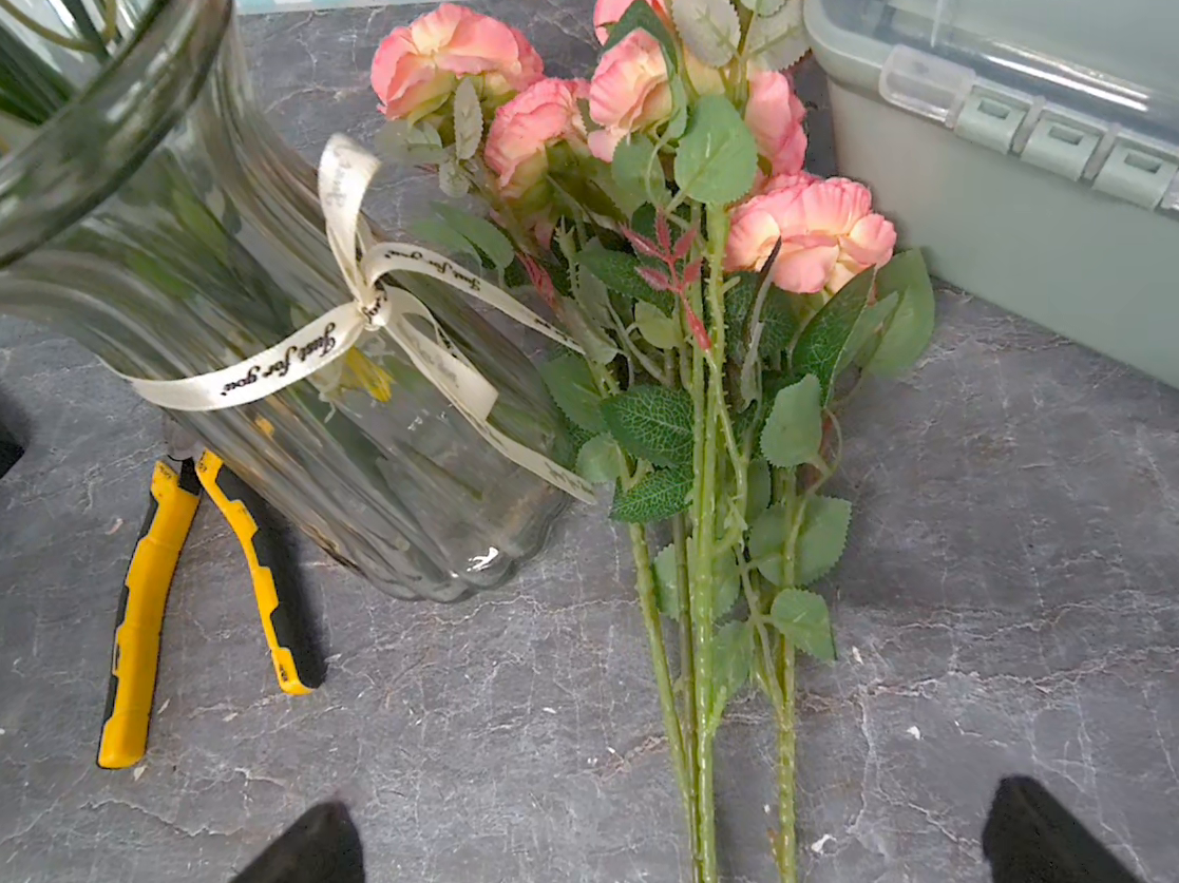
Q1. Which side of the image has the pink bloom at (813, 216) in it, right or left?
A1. right

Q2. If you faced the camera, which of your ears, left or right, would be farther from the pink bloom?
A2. right

